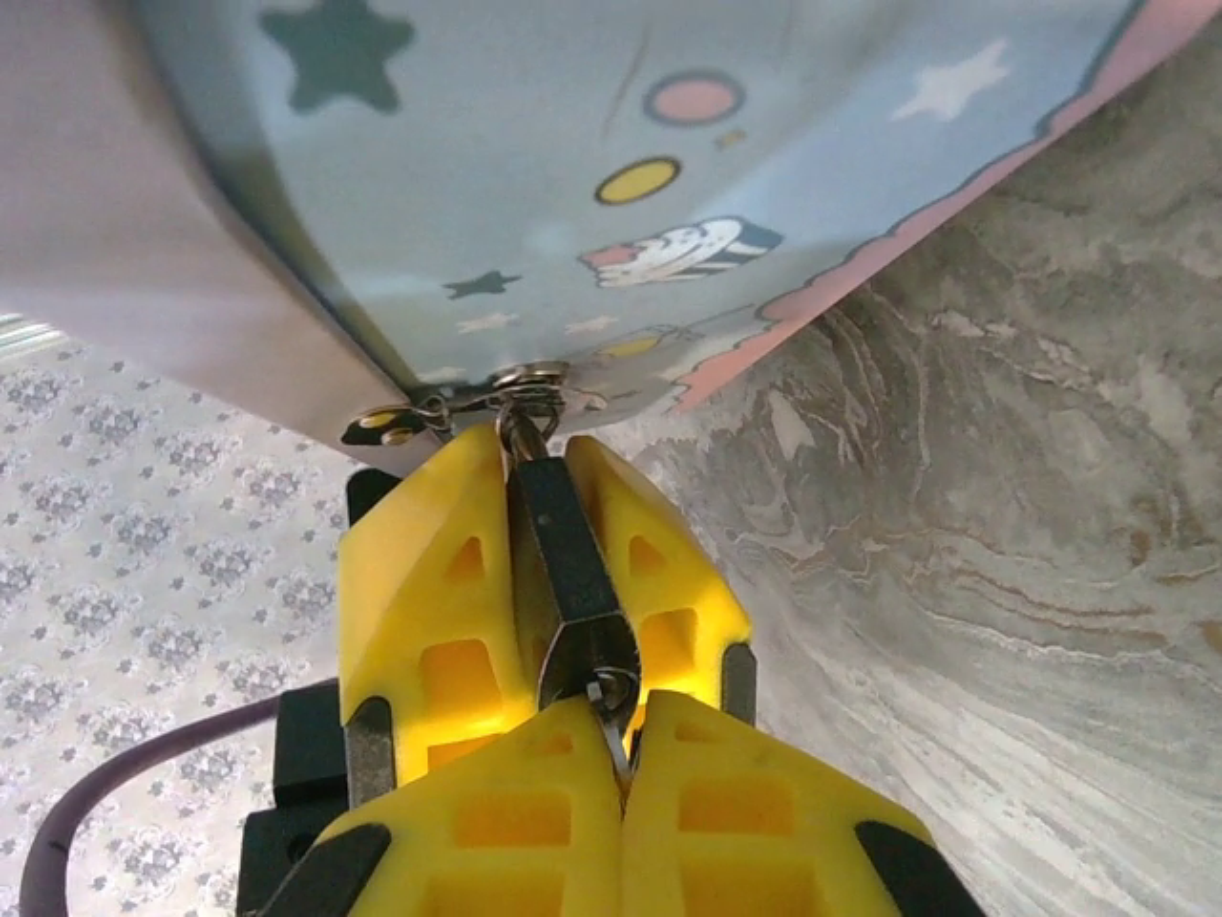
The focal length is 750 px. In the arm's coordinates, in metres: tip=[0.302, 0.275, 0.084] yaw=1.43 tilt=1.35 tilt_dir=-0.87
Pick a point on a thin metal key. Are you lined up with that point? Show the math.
Thin metal key: at (615, 707)
Where the gripper would land if it went straight down: (1085, 566)
Offset right in the picture ~ -0.004 m
Offset up in the picture ~ 0.007 m (measured in the arm's xy plane; from this camera angle, the point appears below the landing spot)
Picture right, in the arm's axes = (cos(yaw), sin(yaw)) = (cos(1.43), sin(1.43)) = (0.140, 0.990)
Picture up, in the arm's axes = (-sin(yaw), cos(yaw)) = (-0.990, 0.140)
Move = offset right * picture right + offset up * picture up = -0.004 * (0.140, 0.990) + 0.007 * (-0.990, 0.140) = (-0.007, -0.003) m
New position = tip + move = (0.302, 0.275) + (-0.007, -0.003) = (0.295, 0.272) m
Distance to move = sqrt((-0.007)**2 + (-0.003)**2) = 0.008 m
Lined up (within 0.02 m)? 0.008 < 0.02, so yes
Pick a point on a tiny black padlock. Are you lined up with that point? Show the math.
Tiny black padlock: at (558, 545)
Where the gripper would land if it went straight down: (1085, 566)
Offset right in the picture ~ -0.024 m
Offset up in the picture ~ 0.011 m
Picture right, in the arm's axes = (cos(yaw), sin(yaw)) = (cos(1.43), sin(1.43)) = (0.140, 0.990)
Picture up, in the arm's axes = (-sin(yaw), cos(yaw)) = (-0.990, 0.140)
Move = offset right * picture right + offset up * picture up = -0.024 * (0.140, 0.990) + 0.011 * (-0.990, 0.140) = (-0.014, -0.022) m
New position = tip + move = (0.302, 0.275) + (-0.014, -0.022) = (0.288, 0.253) m
Distance to move = sqrt((-0.014)**2 + (-0.022)**2) = 0.026 m
Lined up (within 0.02 m)? 0.026 >= 0.02, so no
